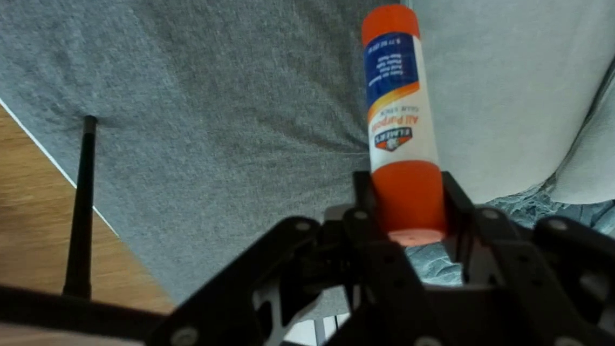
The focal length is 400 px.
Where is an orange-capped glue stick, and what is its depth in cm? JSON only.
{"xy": [404, 156], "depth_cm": 15.3}
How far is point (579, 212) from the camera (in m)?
1.075
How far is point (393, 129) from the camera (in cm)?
16.0
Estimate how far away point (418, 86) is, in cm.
17.0
